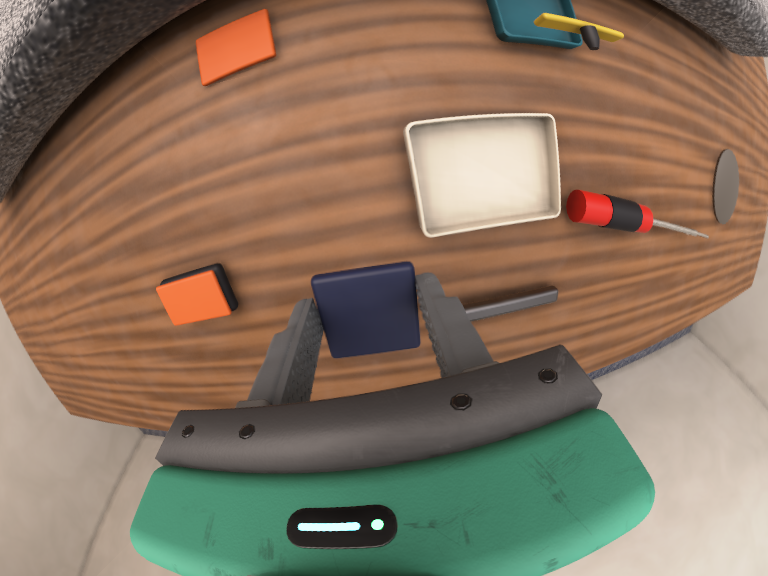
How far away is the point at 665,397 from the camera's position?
42.83 inches

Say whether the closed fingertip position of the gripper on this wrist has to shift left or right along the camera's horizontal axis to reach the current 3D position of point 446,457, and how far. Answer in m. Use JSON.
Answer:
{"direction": "right", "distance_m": 0.020}

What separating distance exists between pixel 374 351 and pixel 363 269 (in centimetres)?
4.9

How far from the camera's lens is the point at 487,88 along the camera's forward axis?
0.206m

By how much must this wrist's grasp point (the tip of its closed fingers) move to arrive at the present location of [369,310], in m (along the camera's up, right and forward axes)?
(-0.004, 0.001, -0.005)

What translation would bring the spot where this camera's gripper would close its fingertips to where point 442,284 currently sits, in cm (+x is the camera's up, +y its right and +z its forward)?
(1.1, 6.8, 13.9)

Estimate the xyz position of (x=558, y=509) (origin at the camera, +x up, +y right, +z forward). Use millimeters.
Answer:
(-34, 27, 30)

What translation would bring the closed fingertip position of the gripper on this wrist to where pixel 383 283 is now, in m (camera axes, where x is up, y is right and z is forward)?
(0.010, 0.009, -0.012)

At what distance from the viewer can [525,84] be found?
201mm

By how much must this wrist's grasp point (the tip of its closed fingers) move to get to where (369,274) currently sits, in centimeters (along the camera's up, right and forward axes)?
(1.4, 0.2, -1.4)

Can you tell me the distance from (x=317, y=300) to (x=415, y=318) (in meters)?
0.052

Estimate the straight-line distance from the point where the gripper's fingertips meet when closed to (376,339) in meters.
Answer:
0.021

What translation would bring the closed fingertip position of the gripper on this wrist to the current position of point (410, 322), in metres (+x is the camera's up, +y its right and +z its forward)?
(-0.011, 0.023, -0.001)

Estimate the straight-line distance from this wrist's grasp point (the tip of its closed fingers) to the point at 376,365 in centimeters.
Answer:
20.3

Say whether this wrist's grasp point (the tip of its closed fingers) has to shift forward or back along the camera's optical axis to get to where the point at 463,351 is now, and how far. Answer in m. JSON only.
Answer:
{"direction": "back", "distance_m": 0.065}

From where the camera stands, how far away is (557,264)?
0.939ft

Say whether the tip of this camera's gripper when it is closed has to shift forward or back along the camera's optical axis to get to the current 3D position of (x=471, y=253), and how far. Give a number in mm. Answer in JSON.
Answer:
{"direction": "forward", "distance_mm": 125}

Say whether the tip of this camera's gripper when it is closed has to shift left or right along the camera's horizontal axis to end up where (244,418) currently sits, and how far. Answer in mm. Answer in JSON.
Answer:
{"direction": "left", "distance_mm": 27}

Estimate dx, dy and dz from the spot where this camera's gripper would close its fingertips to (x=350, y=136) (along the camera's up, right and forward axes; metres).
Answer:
(0.138, -0.020, 0.072)

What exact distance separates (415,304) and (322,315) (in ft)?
0.158
